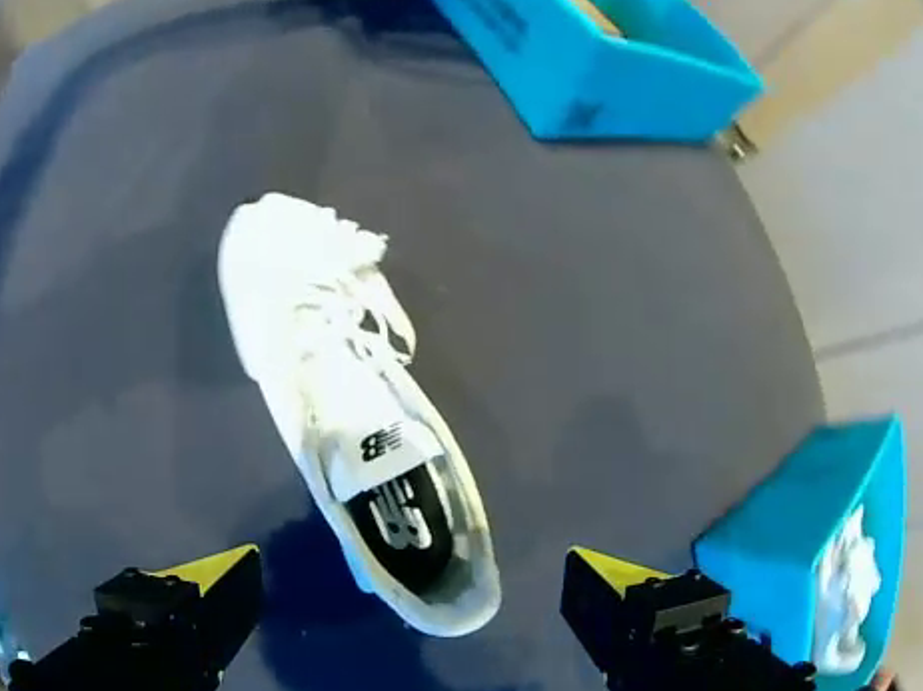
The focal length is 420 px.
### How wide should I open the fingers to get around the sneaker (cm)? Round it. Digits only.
7

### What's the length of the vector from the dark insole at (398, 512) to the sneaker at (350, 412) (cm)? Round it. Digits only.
9

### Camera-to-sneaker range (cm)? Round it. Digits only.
19

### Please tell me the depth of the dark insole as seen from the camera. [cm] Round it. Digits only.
25

